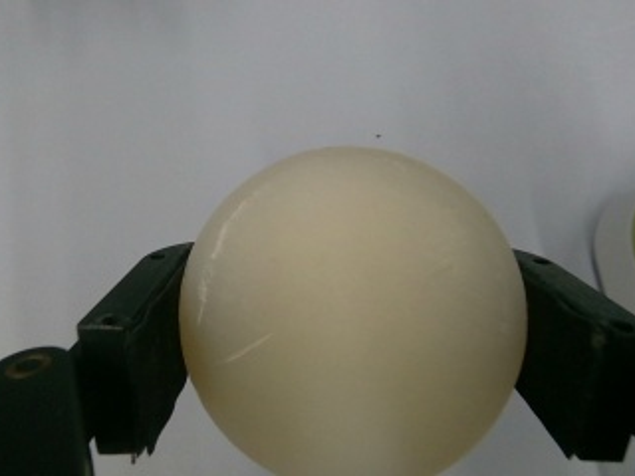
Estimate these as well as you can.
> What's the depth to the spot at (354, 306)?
~7.3 centimetres
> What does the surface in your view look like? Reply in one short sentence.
It is a plain, pale grey or white surface.
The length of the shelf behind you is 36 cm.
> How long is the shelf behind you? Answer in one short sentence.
The shelf behind you is 36 cm long.
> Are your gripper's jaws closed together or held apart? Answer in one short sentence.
They are held apart, with a round object between them.
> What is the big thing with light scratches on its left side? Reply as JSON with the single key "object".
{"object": "smooth round cream-coloured ball or disc"}
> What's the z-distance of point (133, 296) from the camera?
~7.1 centimetres
